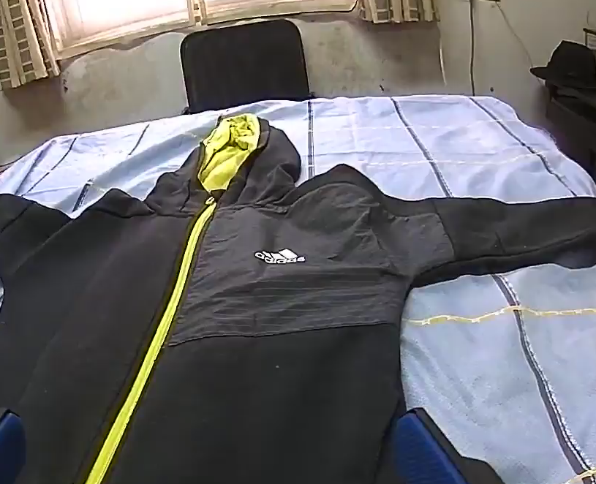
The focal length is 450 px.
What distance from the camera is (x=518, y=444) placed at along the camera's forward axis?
9.17 inches

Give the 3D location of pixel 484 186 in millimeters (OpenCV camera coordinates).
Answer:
(232, -72, 520)

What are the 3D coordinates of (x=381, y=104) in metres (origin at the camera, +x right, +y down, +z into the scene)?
(0.167, -0.265, 0.834)

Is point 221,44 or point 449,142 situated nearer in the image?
point 449,142

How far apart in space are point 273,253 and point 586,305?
0.29 meters

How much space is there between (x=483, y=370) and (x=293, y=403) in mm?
135

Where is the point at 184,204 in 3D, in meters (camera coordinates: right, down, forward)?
(-0.131, -0.045, 0.514)

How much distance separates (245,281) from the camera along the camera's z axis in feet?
1.22

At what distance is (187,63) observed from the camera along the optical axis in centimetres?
151.5

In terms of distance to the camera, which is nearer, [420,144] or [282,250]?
[282,250]

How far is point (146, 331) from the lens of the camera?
340 millimetres

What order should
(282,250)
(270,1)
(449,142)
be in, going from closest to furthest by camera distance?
(282,250)
(449,142)
(270,1)

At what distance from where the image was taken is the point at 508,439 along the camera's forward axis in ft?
0.78

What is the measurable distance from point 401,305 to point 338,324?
0.06m

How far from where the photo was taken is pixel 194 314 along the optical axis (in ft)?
1.14

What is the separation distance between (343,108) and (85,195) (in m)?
0.49

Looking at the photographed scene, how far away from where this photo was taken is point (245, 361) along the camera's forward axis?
0.30m

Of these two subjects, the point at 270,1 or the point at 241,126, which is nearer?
the point at 241,126

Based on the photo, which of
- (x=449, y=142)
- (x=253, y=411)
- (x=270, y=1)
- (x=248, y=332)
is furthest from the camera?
(x=270, y=1)

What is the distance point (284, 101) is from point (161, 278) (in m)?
0.56

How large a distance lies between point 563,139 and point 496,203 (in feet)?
4.21

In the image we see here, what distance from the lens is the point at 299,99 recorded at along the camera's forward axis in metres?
1.55

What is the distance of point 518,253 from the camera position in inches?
15.24
